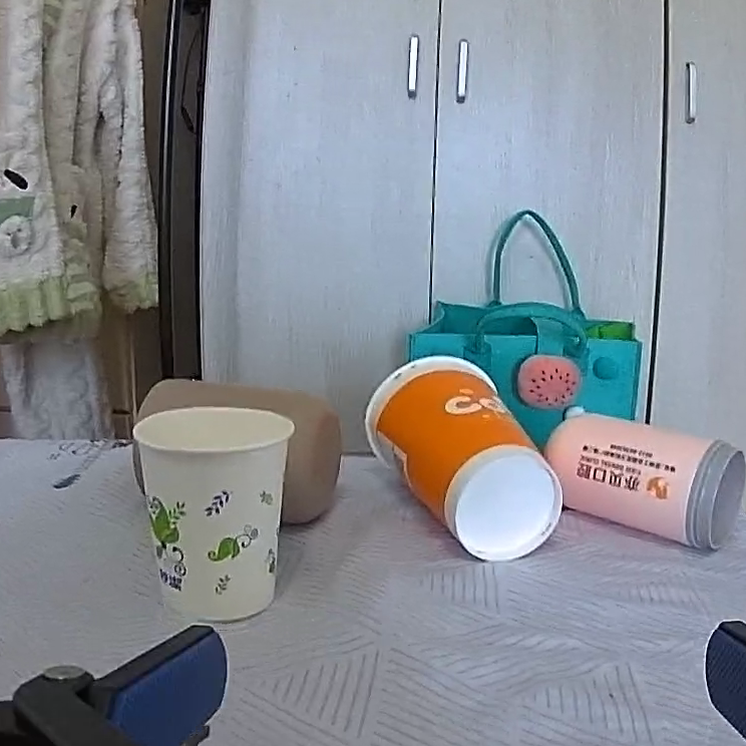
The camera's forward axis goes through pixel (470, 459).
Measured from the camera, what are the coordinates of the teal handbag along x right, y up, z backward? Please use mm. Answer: 104, 129, -916
